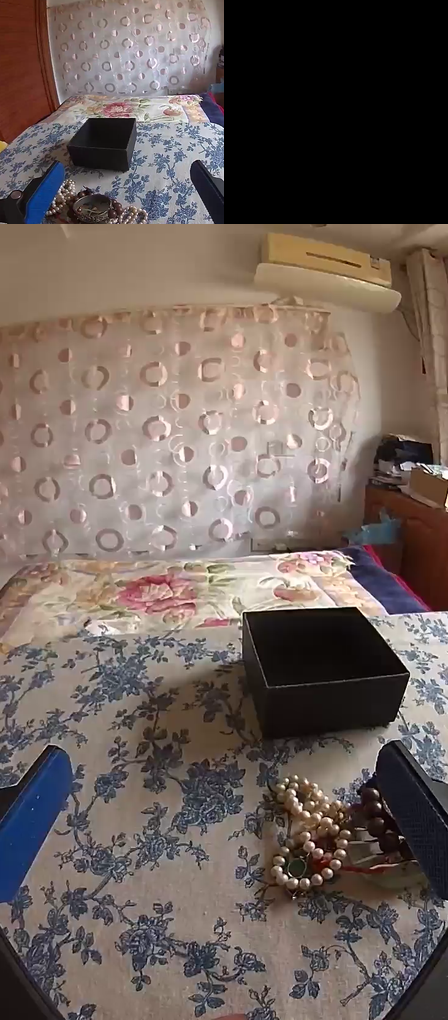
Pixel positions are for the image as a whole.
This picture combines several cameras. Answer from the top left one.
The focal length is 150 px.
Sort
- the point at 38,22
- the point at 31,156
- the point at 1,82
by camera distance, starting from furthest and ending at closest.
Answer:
the point at 38,22, the point at 1,82, the point at 31,156

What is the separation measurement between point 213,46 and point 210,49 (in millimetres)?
66

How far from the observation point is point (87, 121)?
398mm

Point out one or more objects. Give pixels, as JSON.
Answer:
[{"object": "silver bangle", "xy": [92, 209]}]

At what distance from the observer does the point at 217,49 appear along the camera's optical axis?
1.70 meters

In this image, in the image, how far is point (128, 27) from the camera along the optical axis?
6.182 ft

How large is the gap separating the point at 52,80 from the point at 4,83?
1486mm

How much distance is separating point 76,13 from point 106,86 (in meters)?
1.25

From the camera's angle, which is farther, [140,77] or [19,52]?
[140,77]

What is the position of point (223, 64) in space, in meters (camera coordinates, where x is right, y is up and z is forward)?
(1.521, 0.689, 1.649)

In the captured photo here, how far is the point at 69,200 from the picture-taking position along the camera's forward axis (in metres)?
0.22

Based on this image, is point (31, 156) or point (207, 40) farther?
point (207, 40)

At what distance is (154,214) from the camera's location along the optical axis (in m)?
0.19

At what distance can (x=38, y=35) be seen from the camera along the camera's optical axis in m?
1.20

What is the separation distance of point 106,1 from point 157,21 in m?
0.77

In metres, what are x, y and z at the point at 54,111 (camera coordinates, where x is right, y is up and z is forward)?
(-0.598, 0.010, 1.524)

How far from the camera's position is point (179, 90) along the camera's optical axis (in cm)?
206.7

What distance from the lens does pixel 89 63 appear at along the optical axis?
86.63 inches
